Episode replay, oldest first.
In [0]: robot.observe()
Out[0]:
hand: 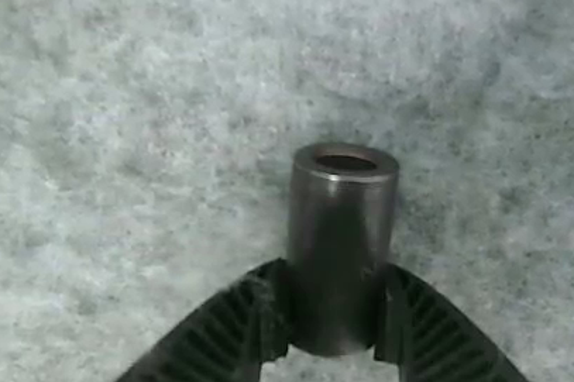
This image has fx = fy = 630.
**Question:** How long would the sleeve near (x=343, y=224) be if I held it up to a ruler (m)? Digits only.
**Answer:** 0.039

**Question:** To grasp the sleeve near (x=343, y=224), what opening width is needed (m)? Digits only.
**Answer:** 0.018

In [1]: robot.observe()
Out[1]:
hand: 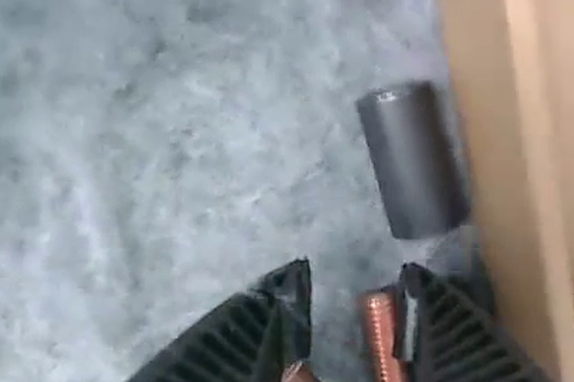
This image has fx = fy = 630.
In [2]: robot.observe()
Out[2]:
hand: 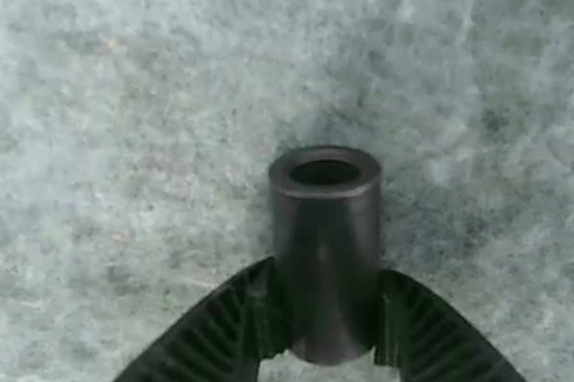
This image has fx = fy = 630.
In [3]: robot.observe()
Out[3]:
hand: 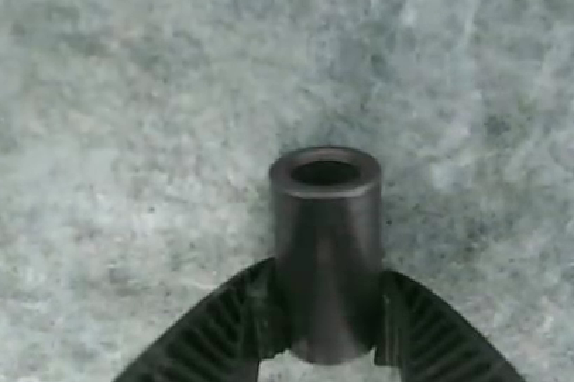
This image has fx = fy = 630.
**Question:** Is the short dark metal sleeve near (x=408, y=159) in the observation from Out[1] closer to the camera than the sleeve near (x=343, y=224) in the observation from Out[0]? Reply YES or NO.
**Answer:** NO

